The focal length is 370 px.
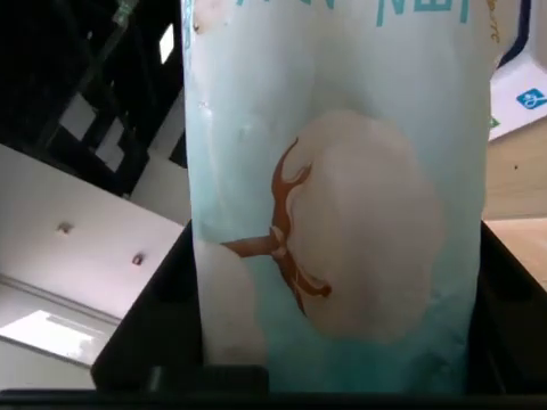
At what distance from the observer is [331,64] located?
0.072 m

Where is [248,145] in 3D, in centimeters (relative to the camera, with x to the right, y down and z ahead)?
(-0.5, -1.2, 7.5)

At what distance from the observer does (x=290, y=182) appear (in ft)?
0.245

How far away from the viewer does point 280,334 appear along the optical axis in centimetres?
7.6

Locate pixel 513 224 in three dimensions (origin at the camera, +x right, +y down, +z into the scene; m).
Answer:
(0.195, 0.016, 0.286)

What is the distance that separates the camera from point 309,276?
0.075 m

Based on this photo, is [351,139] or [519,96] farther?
[519,96]

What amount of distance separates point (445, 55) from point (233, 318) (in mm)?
67

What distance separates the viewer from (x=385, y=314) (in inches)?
2.96

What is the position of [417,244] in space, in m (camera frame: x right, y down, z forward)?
(0.029, 0.008, 0.074)

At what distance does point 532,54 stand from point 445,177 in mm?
264

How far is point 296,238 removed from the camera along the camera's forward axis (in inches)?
2.95

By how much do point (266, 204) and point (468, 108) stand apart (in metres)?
0.045

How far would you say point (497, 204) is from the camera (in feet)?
1.011

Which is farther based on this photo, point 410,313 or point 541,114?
point 541,114

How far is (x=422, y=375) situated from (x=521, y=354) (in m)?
0.020

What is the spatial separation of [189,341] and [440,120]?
0.067 metres

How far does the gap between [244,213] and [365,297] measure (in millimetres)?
30

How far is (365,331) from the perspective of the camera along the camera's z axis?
0.247 feet

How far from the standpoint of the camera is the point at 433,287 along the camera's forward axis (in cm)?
7.4
